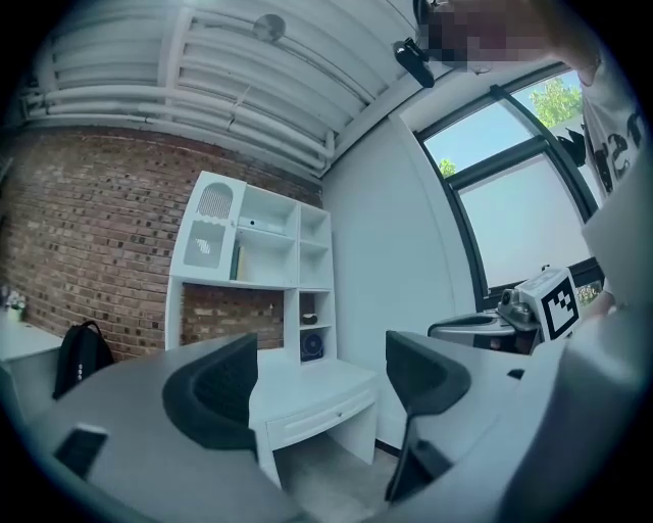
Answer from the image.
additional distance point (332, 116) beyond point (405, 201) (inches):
16
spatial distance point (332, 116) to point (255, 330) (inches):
90
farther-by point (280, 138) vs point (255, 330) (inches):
9
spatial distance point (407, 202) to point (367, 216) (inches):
14
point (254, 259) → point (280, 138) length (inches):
49
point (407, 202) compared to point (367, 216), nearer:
point (407, 202)
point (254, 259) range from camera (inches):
44
